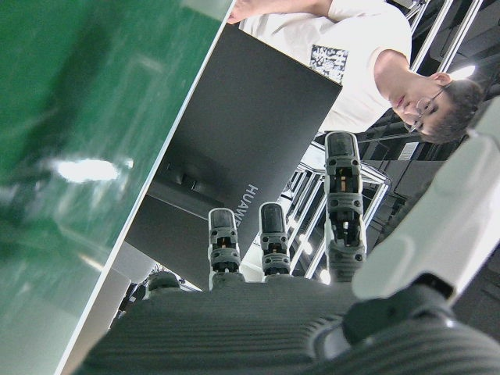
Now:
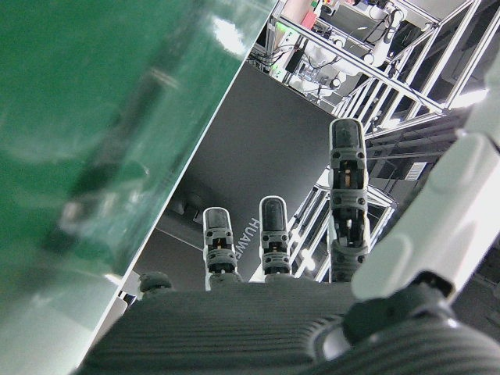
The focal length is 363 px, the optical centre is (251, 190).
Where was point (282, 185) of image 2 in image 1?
[276, 149]
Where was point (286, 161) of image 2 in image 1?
[279, 124]
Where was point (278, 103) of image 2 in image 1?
[269, 67]
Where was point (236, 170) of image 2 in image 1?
[230, 137]
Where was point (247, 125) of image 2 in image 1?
[239, 91]
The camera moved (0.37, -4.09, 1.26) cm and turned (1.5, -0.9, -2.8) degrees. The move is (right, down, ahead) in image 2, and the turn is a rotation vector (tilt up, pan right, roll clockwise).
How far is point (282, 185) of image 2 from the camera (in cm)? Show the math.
In image 1: (276, 149)
Lens distortion: small
With the camera's turn undone = (276, 149) rotated by (-1.5, 0.9, 2.8) degrees = (283, 160)
Parallax in y = 160 − 185 = -25 px
Pixels from centre = 160 − 190 = -30 px
Depth = (focal length × move down − pixels from centre × move ahead) / parallax = (363 × (-4.09) − (-30) × 1.26) / (-25) = (-1484.67 − (-37.8)) / (-25) = -1446.87 / (-25) = 57.9 cm
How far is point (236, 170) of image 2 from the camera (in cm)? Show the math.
In image 1: (230, 137)
Lens distortion: small
With the camera's turn undone = (230, 137) rotated by (-1.5, 0.9, 2.8) degrees = (238, 146)
Parallax in y = 146 − 170 = -24 px
Pixels from centre = 146 − 190 = -44 px
Depth = (focal length × move down − pixels from centre × move ahead) / parallax = (363 × (-4.09) − (-44) × 1.26) / (-24) = (-1484.67 − (-55.44)) / (-24) = -1429.23 / (-24) = 59.6 cm
